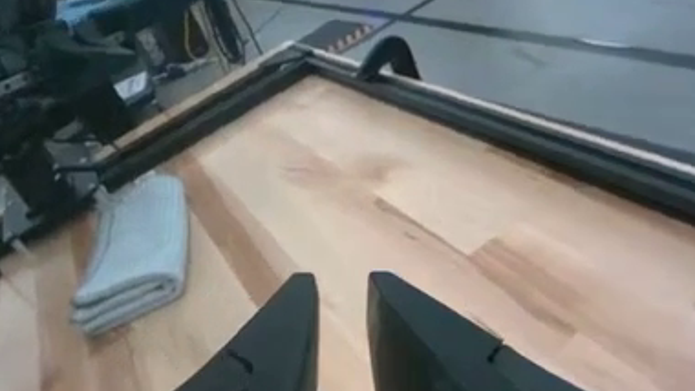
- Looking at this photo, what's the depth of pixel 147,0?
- 1024 millimeters
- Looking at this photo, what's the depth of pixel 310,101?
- 704 millimeters
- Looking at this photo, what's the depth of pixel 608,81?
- 2172 millimeters
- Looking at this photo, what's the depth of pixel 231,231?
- 532 millimeters
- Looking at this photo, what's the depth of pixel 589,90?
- 2172 millimeters
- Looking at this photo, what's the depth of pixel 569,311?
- 339 millimeters
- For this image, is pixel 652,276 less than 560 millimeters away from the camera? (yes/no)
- Yes
